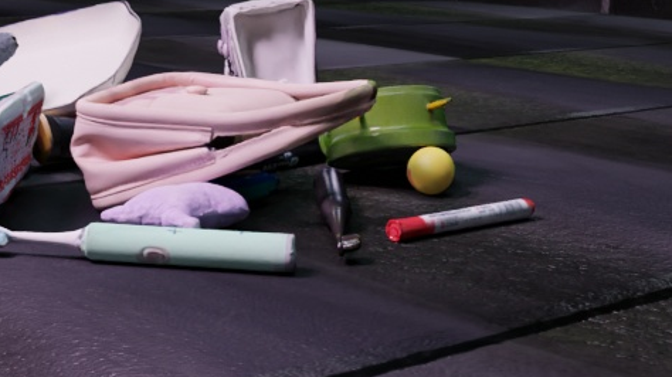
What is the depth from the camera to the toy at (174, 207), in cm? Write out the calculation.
Edge pixels: (101, 213), (248, 212)
Real size across the line of sight ≈ 10.8 cm
Apparent size = sqrt((248 - 101)^2 + (213 - 212)^2) = 147 px
Focal length ≈ 1300 px
Depth = focal length * real size / apparent size = 1300 * 10.8 / 147 = 95.5 cm
